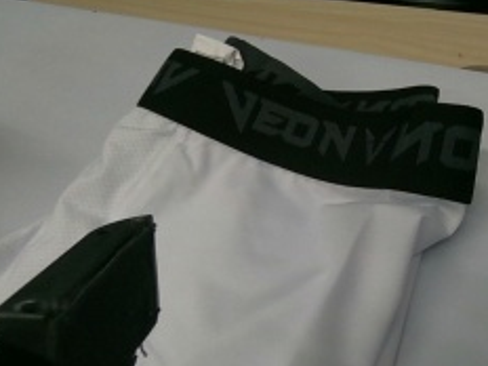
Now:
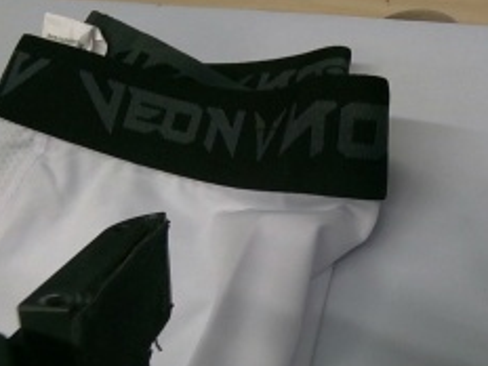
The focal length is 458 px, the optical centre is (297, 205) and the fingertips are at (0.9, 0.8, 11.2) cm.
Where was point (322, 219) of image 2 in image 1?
[423, 212]
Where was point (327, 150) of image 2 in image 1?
[430, 160]
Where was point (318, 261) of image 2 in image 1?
[417, 245]
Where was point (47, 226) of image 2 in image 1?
[182, 199]
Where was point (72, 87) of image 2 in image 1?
[215, 93]
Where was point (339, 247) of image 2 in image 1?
[430, 237]
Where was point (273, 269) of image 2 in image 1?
[383, 247]
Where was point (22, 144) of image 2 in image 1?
[167, 133]
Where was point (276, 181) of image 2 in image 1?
[386, 181]
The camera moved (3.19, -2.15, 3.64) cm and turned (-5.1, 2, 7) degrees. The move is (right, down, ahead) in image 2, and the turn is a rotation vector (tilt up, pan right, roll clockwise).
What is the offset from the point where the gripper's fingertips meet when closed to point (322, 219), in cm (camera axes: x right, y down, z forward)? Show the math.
Match in image 1: (423, 212)
Lens distortion: small
Corrected for the turn = (423, 212) rotated by (5.1, -2, -7) degrees = (404, 157)
Disparity in x = 404 - 322 = 82 px
Pixels from centre = 404 - 297 = 107 px
Depth = (focal length * move right - pixels from centre * move ahead) / disparity = (458 * 3.19 - 107 * 3.64) / 82 = (1461.02 - 389.48) / 82 = 1071.54 / 82 = 13.1 cm
Right of the camera = (x - centre x) * depth / focal length = (322 - 297) * 13.1 / 458 = 0.7 cm
Down from the camera = (y - centre y) * depth / focal length = (219 - 205) * 13.1 / 458 = 0.4 cm
Offset = (right, down, depth) - fingertips = (0.7, 0.4, 13.1) - (0.9, 0.8, 11.2) = (-0.2, -0.4, 1.9) cm
Between the fingers? no
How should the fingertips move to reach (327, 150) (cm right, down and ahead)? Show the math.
Match in image 1: (430, 160)
Lens distortion: small
Corrected for the turn = (430, 160) rotated by (5.1, -2, -7) degrees = (406, 104)
Disparity in x = 406 - 327 = 79 px
Pixels from centre = 406 - 297 = 109 px
Depth = (focal length * move right - pixels from centre * move ahead) / disparity = (458 * 3.19 - 109 * 3.64) / 79 = (1461.02 - 396.76) / 79 = 1064.26 / 79 = 13.5 cm
Right of the camera = (x - centre x) * depth / focal length = (327 - 297) * 13.5 / 458 = 0.9 cm
Down from the camera = (y - centre y) * depth / focal length = (150 - 205) * 13.5 / 458 = -1.6 cm
Offset = (right, down, depth) - fingertips = (0.9, -1.6, 13.5) - (0.9, 0.8, 11.2) = (0.0, -2.4, 2.3) cm
Between the fingers? no
